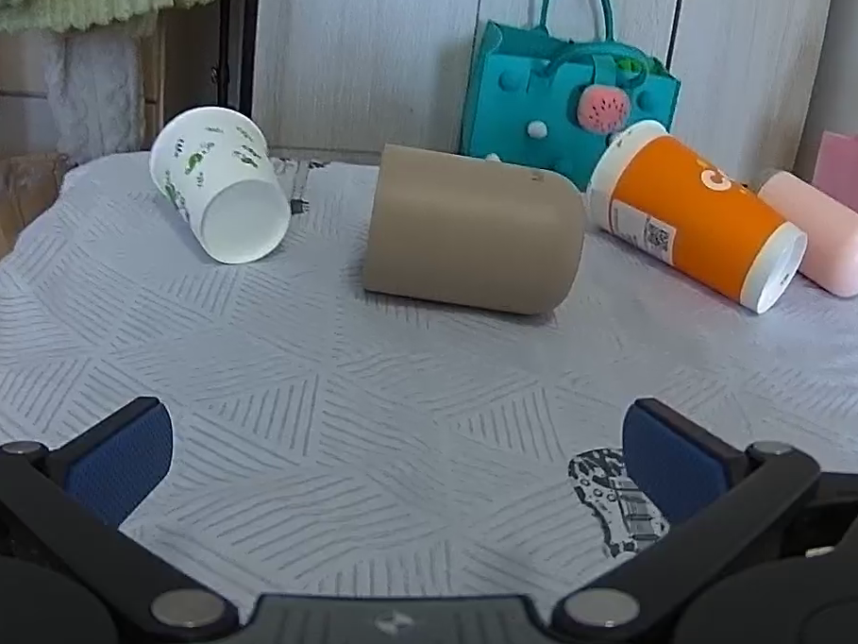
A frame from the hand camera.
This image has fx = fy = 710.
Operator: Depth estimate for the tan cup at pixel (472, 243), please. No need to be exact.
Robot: 0.33m
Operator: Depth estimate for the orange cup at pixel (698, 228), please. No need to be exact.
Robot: 0.41m
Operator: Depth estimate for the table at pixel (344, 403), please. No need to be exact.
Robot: 0.28m
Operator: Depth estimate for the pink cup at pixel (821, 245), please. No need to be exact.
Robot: 0.43m
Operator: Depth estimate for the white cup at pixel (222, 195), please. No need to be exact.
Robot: 0.36m
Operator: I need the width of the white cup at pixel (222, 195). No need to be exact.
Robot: 0.06m
